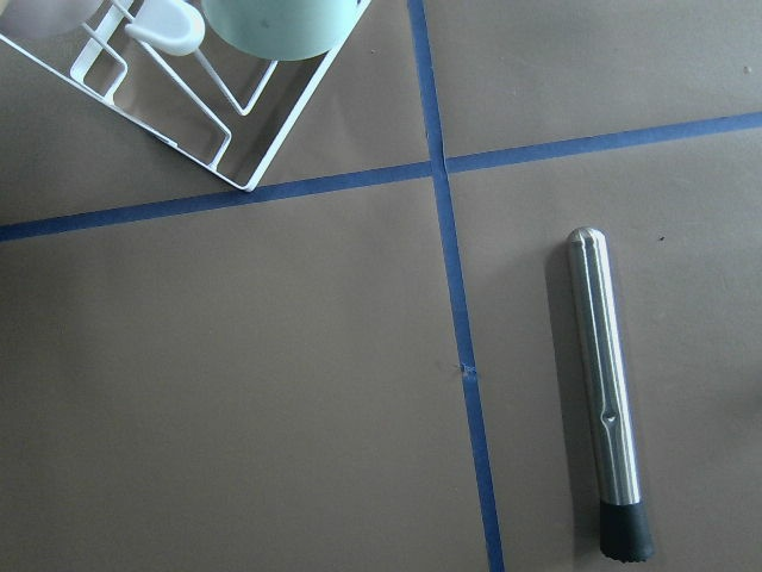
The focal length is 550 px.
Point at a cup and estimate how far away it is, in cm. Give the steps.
Location: (287, 30)
Opposite edges: (214, 30), (350, 30)
Size in pixels = 350 - 214 = 136 px
Physical size: about 6.3 cm
Depth = focal length * physical size / size in pixels = 550 * 6.3 / 136 = 25.5 cm
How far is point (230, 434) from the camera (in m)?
0.362
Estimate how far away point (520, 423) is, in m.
0.363
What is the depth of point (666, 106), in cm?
35.6
